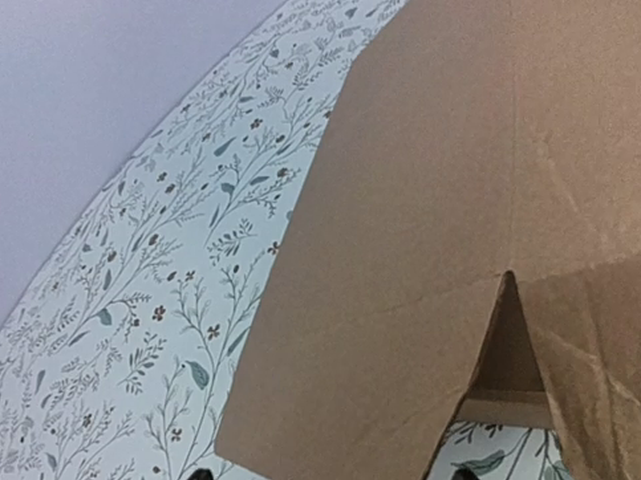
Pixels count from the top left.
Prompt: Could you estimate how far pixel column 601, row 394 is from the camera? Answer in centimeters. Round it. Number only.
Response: 8

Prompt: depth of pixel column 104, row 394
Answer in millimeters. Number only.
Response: 373

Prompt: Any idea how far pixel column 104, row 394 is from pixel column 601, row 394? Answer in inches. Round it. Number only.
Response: 16

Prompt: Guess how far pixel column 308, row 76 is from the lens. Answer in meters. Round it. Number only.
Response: 0.50

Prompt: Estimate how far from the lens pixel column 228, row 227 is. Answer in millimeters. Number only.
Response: 413

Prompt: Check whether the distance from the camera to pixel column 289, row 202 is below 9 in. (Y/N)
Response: N.

